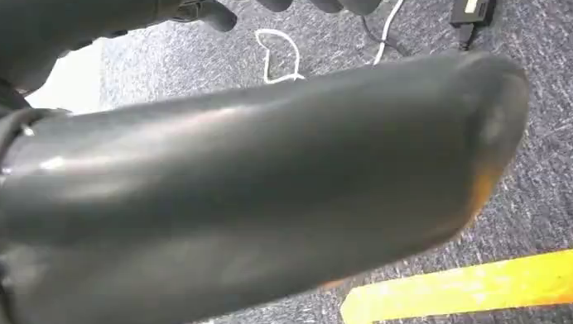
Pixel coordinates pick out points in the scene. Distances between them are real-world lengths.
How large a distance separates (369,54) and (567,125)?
301 mm

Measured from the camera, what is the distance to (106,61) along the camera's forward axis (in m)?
1.538

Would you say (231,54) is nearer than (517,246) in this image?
No

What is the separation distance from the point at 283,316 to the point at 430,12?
58.7 centimetres

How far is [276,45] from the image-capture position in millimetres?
773

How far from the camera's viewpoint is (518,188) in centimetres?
43.7

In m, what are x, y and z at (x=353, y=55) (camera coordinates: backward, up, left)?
(-0.629, 0.190, -0.119)

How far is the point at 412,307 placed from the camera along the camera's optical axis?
513 millimetres

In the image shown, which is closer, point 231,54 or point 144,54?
point 231,54

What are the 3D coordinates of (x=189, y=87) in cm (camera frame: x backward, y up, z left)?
(-100.5, 21.5, 28.0)

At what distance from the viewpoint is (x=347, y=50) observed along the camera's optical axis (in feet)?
2.101

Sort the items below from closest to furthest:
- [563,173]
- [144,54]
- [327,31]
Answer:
[563,173] < [327,31] < [144,54]

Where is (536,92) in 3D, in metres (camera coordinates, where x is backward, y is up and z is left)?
(-0.435, 0.085, -0.306)

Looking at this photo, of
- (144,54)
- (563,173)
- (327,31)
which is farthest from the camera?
(144,54)

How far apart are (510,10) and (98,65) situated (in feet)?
5.249

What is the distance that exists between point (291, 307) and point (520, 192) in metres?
0.431

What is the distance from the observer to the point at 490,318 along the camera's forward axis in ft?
1.455

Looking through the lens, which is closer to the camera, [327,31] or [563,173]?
[563,173]

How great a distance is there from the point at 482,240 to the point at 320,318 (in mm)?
302

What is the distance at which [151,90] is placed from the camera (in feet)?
3.839

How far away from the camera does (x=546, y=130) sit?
16.70 inches

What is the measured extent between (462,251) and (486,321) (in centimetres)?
8.5

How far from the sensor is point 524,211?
430 mm
